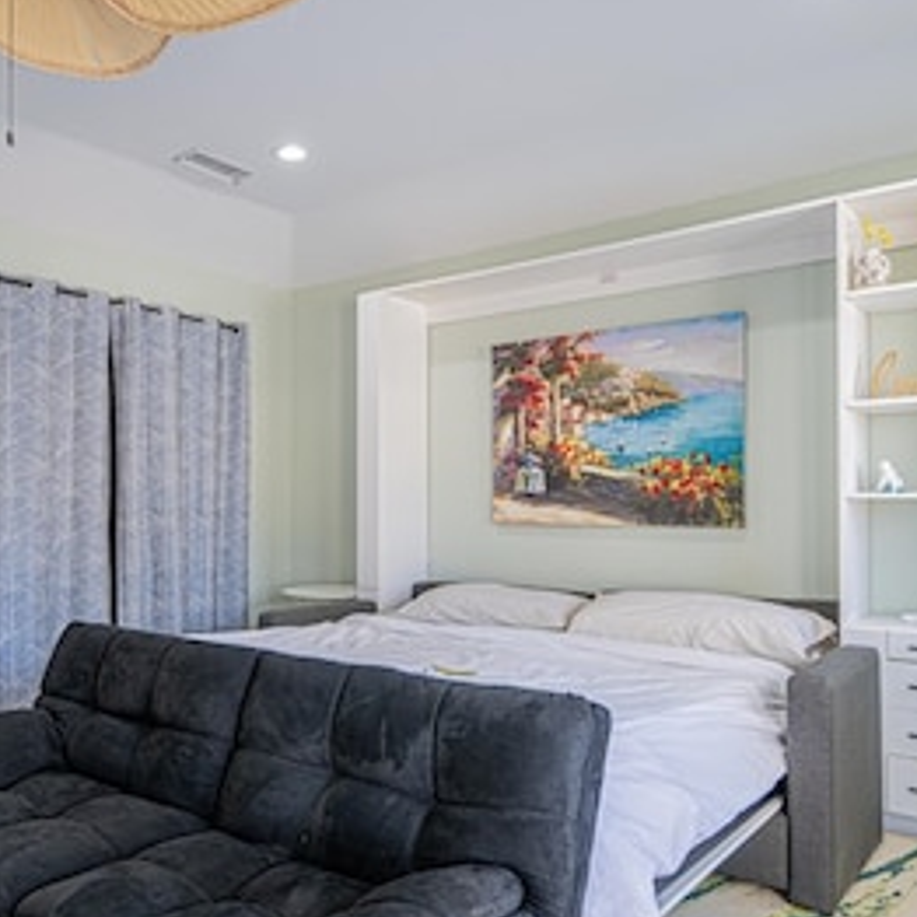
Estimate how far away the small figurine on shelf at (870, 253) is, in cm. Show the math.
Opposite edges: (871, 219), (870, 288)
Real span ≈ 23.8 cm
Span in the image = √((871 - 870)² + (288 - 219)²) = 69 px
Focal length ≈ 930 px
Distance from the camera = focal length × real span / span in the image = 930 × 23.8 / 69 = 320.8 cm
